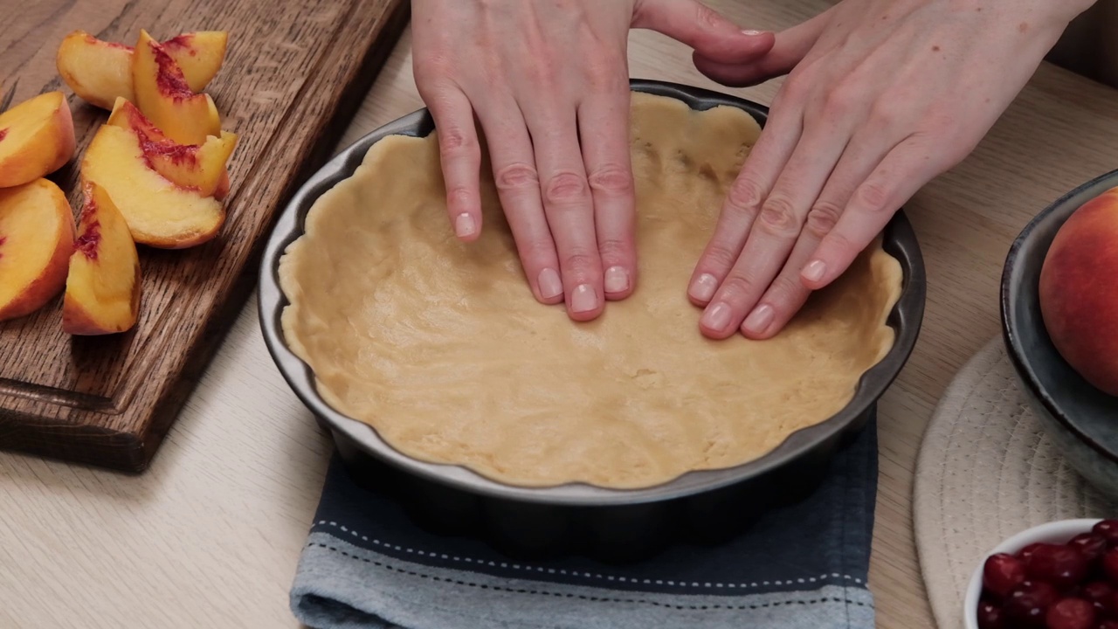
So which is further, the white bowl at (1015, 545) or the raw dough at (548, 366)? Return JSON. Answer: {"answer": "raw dough"}
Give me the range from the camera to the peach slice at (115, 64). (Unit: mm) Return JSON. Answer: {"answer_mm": 741}
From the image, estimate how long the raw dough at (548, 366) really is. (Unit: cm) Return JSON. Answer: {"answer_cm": 23.7}
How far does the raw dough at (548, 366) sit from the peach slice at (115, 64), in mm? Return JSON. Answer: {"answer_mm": 249}
